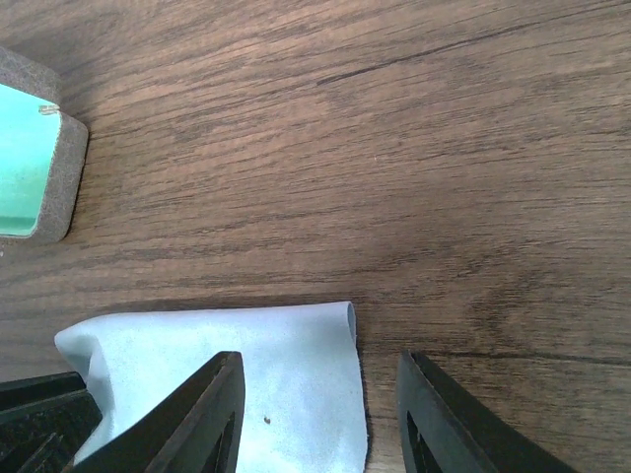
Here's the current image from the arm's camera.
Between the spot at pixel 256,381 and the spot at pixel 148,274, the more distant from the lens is the spot at pixel 148,274.
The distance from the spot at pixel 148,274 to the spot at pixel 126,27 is fourteen centimetres.
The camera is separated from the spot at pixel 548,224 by eleven centimetres.
